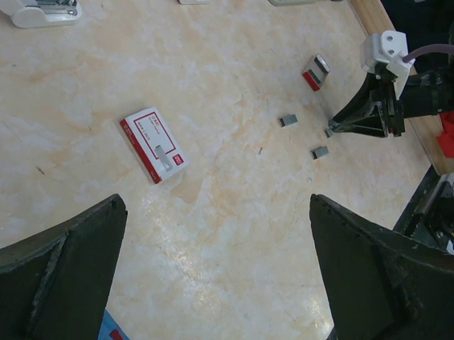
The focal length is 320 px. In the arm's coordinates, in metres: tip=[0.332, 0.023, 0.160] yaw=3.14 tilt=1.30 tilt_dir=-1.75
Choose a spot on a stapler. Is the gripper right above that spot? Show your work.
Stapler: at (30, 9)
Spot straight below the gripper: (128, 240)
Gap right in the picture ≈ -0.110 m
Gap up in the picture ≈ 0.176 m
Picture right, in the arm's axes = (cos(yaw), sin(yaw)) = (cos(3.14), sin(3.14)) = (-1.000, 0.002)
Picture up, in the arm's axes = (-sin(yaw), cos(yaw)) = (-0.002, -1.000)
Move = gap right * picture right + gap up * picture up = -0.110 * (-1.000, 0.002) + 0.176 * (-0.002, -1.000) = (0.110, -0.176) m
New position = tip + move = (0.332, 0.023) + (0.110, -0.176) = (0.442, -0.153) m
Length of the move = sqrt(0.110^2 + (-0.176)^2) = 0.208 m
Lined up (within 0.02 m)? 0.208 >= 0.02, so no
